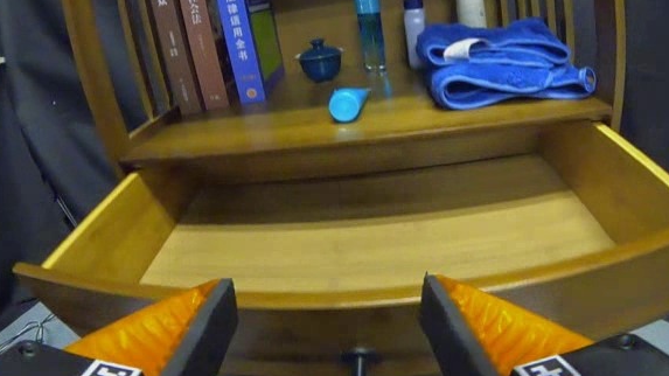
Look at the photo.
Input: Say how far the countertop near (x=390, y=122) is from the drawer near (x=378, y=248). (in centimeters)
Output: 14.6 cm
Input: Tell which is farther away: the countertop near (x=390, y=122) or the point at (x=58, y=82).
Output: the point at (x=58, y=82)
Input: How far away does the drawer near (x=378, y=248) sit from the point where this was shot? (in centimeters)
Output: 38.4 cm
